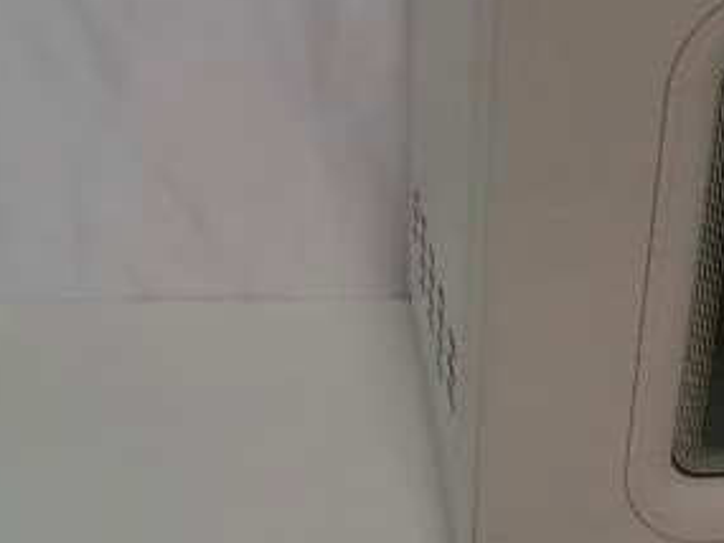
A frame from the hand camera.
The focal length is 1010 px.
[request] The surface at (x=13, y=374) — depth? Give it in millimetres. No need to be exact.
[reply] About 492 millimetres.
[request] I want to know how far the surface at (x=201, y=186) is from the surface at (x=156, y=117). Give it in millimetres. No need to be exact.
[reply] About 43 millimetres.
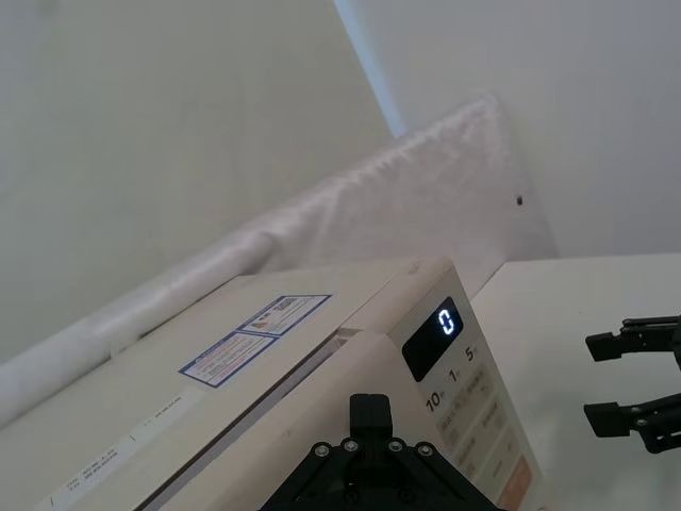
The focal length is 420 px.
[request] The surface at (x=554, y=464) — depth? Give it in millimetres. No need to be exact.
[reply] About 372 millimetres.
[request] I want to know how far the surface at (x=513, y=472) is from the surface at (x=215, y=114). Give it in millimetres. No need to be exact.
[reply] About 568 millimetres.
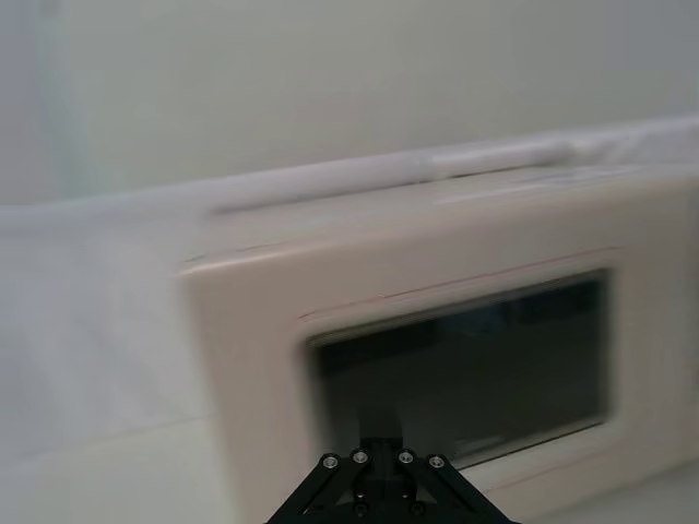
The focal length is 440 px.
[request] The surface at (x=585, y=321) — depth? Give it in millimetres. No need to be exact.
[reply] About 300 millimetres.
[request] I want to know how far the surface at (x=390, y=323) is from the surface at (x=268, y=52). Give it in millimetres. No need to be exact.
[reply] About 479 millimetres.
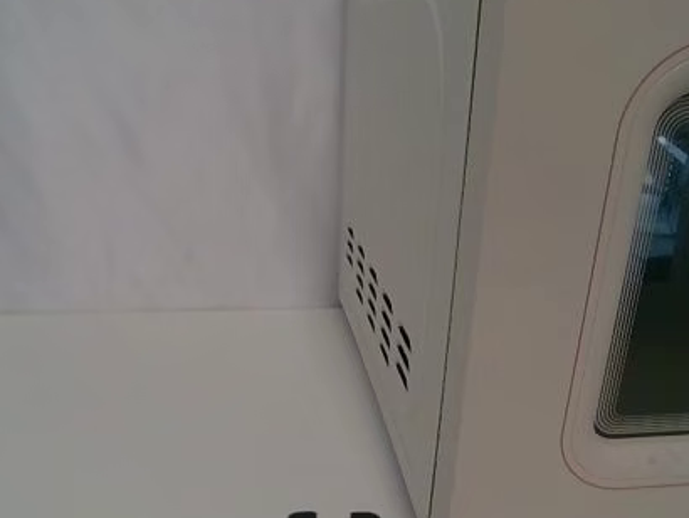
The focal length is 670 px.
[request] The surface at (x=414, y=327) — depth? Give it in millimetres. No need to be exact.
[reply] About 281 millimetres.
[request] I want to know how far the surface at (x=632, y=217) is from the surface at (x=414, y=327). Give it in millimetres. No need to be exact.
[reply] About 99 millimetres.
